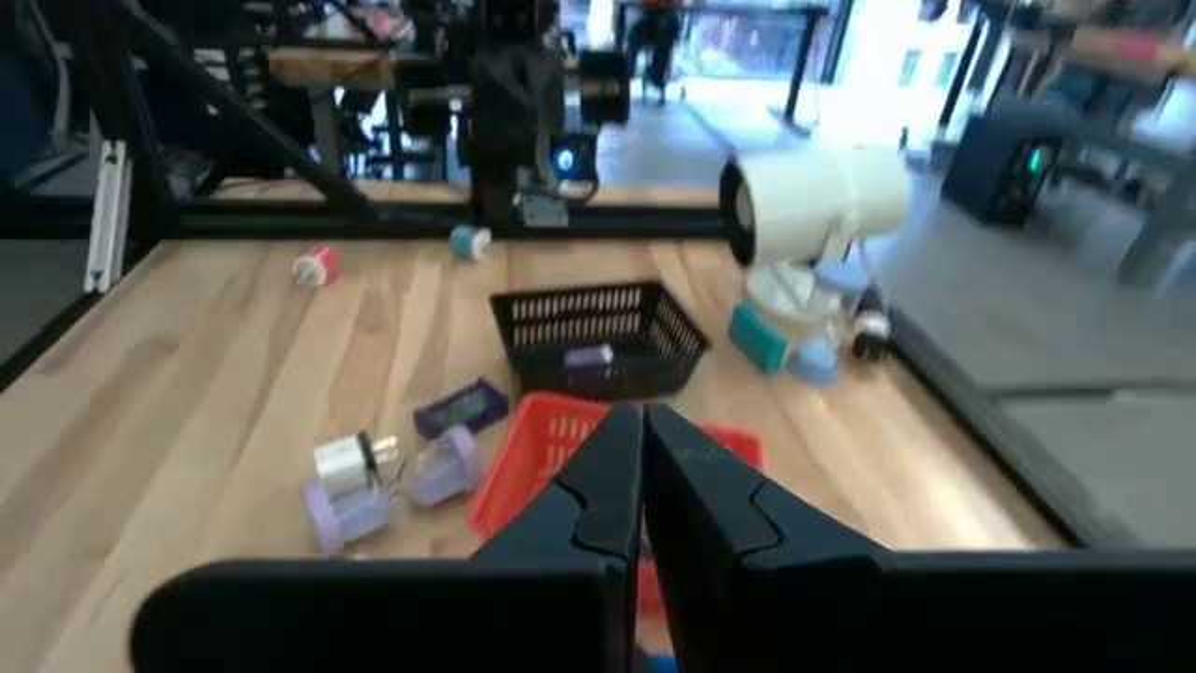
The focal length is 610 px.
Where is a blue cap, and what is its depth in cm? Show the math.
Pixel: (811, 365)
Edges: (787, 362), (836, 362)
Apparent size = 836 - 787 = 49 px
Real size ≈ 4.0 cm
Depth = focal length × real size / apparent size = 610 × 4.0 / 49 = 49.8 cm
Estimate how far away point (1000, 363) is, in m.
2.007
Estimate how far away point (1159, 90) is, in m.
2.555
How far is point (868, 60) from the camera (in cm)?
389.0
